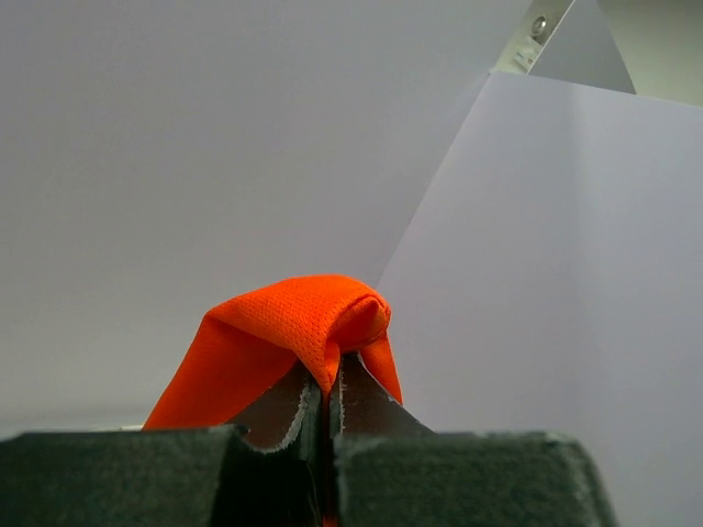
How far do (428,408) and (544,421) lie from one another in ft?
0.798

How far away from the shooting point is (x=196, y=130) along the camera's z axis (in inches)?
23.86

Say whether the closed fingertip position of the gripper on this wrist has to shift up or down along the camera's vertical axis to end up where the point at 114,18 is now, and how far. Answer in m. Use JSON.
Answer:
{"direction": "up", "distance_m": 0.311}

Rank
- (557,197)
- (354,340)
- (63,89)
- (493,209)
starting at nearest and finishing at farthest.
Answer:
(354,340)
(63,89)
(557,197)
(493,209)

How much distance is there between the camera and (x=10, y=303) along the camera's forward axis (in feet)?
1.859

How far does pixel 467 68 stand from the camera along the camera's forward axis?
2.955ft

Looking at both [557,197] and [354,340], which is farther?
[557,197]

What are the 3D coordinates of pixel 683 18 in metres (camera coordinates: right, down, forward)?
(2.042, -1.564, 2.668)

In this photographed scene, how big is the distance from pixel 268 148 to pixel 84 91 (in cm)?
26.3

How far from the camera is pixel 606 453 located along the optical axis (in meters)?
0.697

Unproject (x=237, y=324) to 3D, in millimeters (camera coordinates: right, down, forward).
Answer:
(-36, 17, 128)

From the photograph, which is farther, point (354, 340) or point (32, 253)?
point (32, 253)

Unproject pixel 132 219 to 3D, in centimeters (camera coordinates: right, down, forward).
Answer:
(-32.5, -6.9, 61.1)

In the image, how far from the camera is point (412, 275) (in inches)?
39.75

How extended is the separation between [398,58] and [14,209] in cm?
63.3

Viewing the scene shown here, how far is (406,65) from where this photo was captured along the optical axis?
0.792 meters

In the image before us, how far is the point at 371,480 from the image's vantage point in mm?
31

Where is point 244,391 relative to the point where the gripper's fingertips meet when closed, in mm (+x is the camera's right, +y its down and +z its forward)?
(-30, 17, -7)

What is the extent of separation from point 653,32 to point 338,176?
3083 mm

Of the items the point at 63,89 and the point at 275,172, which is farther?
the point at 275,172

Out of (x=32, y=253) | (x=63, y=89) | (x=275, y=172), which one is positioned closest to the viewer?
(x=63, y=89)

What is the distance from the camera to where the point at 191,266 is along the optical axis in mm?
711

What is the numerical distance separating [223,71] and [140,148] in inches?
6.13

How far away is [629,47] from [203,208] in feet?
10.805

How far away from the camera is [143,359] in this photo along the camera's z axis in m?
0.740

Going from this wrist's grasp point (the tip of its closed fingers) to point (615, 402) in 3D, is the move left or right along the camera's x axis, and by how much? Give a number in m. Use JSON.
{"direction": "right", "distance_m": 0.433}

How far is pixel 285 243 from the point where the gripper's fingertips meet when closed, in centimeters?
68.2
